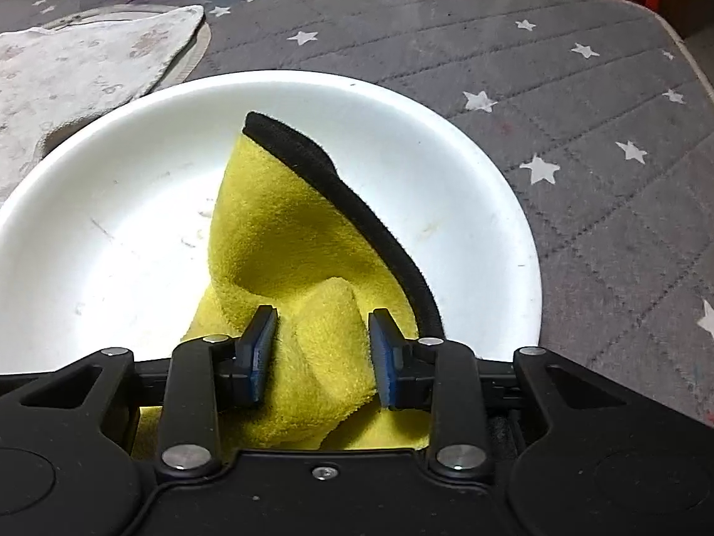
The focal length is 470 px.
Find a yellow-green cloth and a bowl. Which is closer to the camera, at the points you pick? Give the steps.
Yellow-green cloth: pixel (284, 248), depth ≈ 15.1 cm
Bowl: pixel (93, 257), depth ≈ 20.4 cm
Depths: 15.1 < 20.4
Closer to the camera: yellow-green cloth
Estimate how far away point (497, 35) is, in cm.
35.6
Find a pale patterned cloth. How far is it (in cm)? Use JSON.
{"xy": [37, 84], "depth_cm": 35.0}
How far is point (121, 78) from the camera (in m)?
0.338
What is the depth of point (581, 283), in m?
0.191
